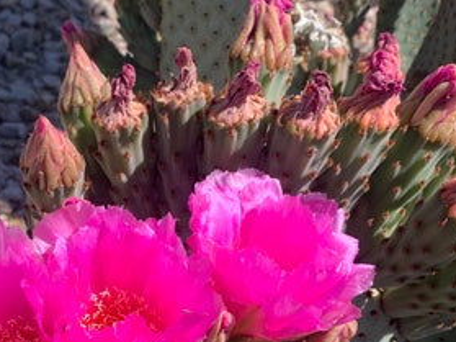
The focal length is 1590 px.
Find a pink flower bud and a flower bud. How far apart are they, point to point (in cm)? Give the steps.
Pink flower bud: pixel (376, 87), depth ≈ 57.3 cm
Flower bud: pixel (51, 167), depth ≈ 57.7 cm
Gap in the image plane ≈ 12.1 cm
Depth gap = 57.7 − 57.3 = 0.4 cm
Straight-line distance = √(gap in the image plane² + depth gap²) = √(12.1² + 0.4²) = 12.1 cm
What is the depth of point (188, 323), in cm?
50.1
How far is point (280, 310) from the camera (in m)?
0.521
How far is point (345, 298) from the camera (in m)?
0.519
